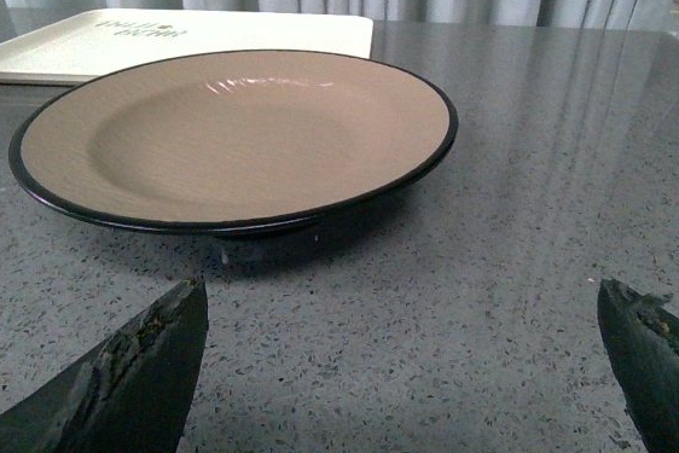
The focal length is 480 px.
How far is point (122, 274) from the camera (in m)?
0.213
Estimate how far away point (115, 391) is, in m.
0.067
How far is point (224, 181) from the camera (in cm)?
25.3
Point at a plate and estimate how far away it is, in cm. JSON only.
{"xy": [251, 141], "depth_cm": 28.6}
